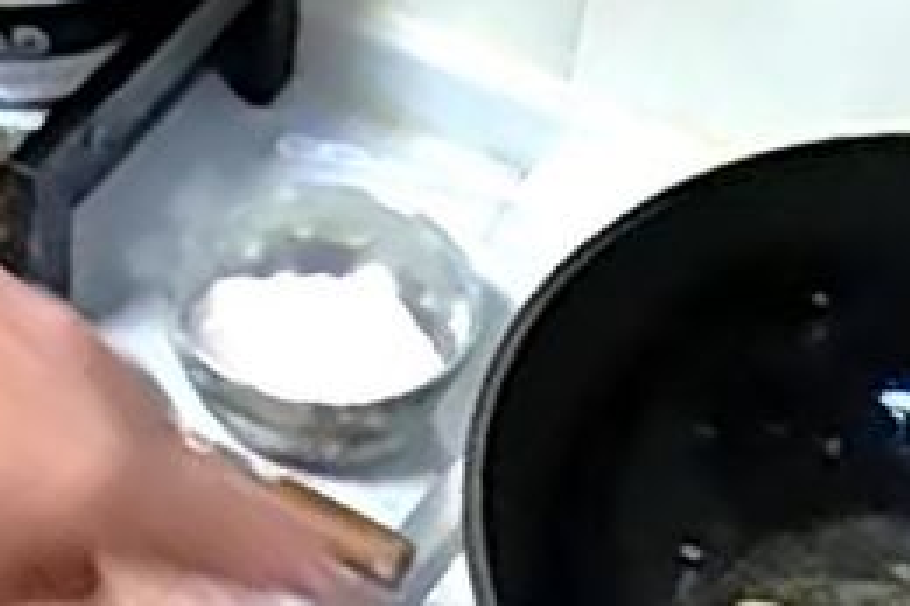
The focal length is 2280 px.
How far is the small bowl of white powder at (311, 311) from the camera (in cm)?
84.1
